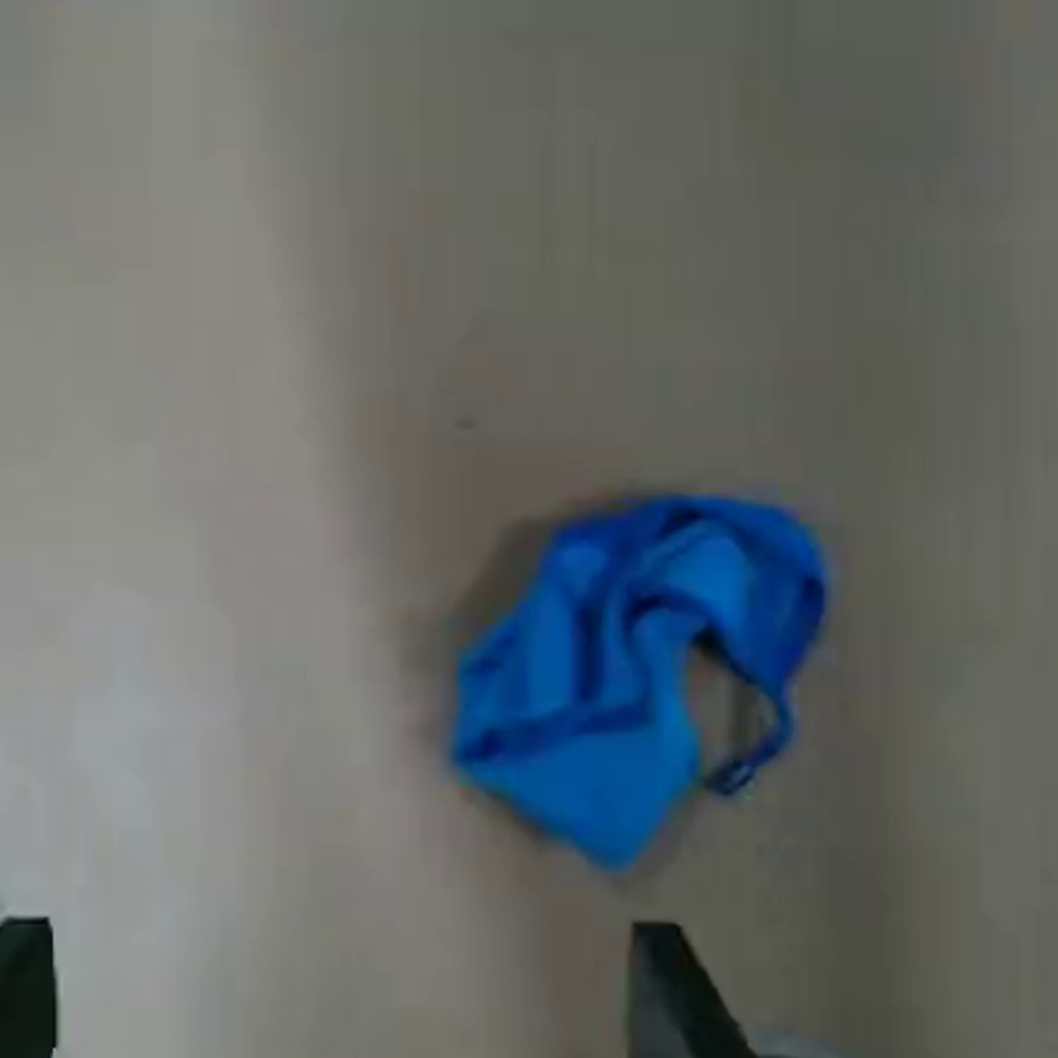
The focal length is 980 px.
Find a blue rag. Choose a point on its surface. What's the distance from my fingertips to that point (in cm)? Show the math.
Where the fingertips would meet: at (348, 935), depth ≈ 15.6 cm
Blue rag: at (578, 731), depth ≈ 36.9 cm
Forward = object depth - fingertip depth = 36.9 - 15.6 = 21.3 cm
Right of the fingertips ≈ 7.5 cm
Down from the fingertips ≈ -0.8 cm
Total distance = √(forward² + right² + down²) = √(21.3² + 7.5² + (-0.8)²) = 22.6 cm
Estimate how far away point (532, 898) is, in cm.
41.7
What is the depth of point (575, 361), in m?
0.380
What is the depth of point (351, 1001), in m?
0.420
